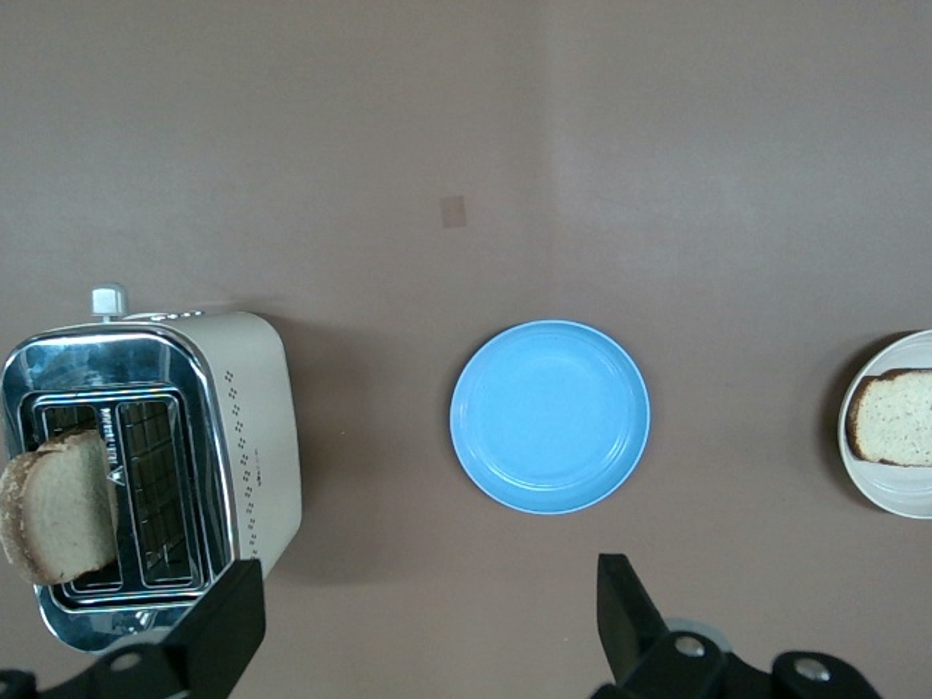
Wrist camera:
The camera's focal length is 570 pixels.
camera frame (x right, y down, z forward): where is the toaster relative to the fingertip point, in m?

-0.191, -0.037, 0.228

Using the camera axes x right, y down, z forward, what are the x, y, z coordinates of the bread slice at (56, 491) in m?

-0.282, 0.092, 0.380

